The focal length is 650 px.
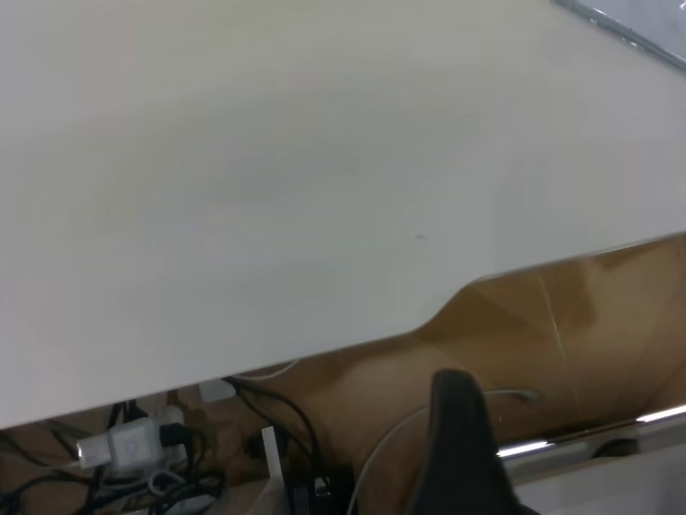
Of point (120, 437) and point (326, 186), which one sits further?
point (120, 437)

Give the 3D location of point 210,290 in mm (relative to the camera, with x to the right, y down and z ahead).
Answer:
(-93, 17, 439)

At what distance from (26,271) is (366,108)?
0.254 m

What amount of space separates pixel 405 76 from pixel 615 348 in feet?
2.966

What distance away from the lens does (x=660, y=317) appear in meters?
1.214

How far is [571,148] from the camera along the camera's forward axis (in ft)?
1.506

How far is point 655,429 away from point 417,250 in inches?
34.48

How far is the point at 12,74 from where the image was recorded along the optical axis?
0.464m

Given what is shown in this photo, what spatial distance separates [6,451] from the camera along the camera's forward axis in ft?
3.877

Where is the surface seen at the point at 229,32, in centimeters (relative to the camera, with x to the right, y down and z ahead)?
(-8.6, -16.6, 47.2)

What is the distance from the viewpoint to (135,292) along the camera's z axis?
17.24 inches

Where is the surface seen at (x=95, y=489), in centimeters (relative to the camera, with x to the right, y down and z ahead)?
(-44.5, 39.3, 116.1)

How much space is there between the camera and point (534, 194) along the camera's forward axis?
17.82 inches

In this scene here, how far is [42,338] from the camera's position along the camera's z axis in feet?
1.418

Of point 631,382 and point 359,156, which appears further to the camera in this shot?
point 631,382

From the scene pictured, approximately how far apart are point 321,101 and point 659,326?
97.6 cm

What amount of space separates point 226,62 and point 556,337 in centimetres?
91.2

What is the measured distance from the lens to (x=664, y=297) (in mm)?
1219

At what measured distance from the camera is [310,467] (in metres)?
1.169

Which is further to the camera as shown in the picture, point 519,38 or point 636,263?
point 636,263
